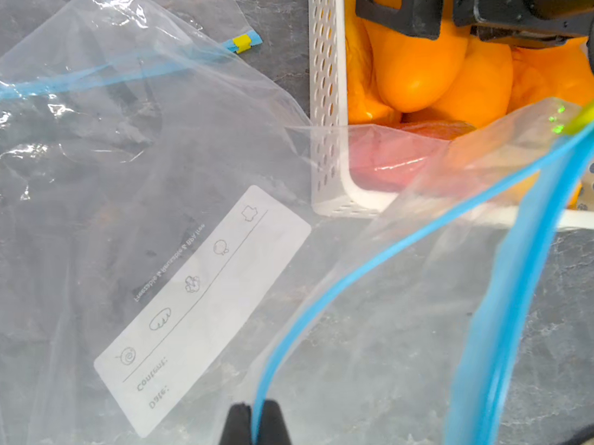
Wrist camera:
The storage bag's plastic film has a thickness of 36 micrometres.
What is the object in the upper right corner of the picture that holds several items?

A white plastic basket

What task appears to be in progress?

Handling or opening a clear zip-top bag

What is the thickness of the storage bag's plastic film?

The plastic film is 36 micrometres thick.

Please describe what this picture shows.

Clear plastic bags with blue zip closures lie on a grey surface beside a white basket of orange, rounded items, with dark gripper parts visible at the edges.

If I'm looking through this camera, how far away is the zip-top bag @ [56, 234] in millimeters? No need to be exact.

238

